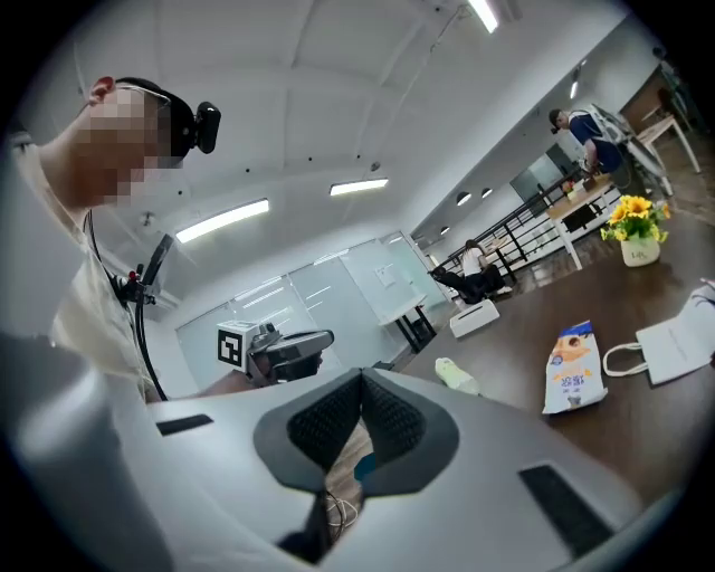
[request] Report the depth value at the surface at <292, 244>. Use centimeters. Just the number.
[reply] 325.7
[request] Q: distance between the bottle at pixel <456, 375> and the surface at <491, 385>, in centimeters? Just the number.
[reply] 9.8
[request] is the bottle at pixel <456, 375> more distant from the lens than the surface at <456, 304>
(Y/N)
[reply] N
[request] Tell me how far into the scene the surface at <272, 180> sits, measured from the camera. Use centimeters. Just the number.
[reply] 244.1
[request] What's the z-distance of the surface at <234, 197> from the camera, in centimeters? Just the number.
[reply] 221.9
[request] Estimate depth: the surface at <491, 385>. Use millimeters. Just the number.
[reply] 338
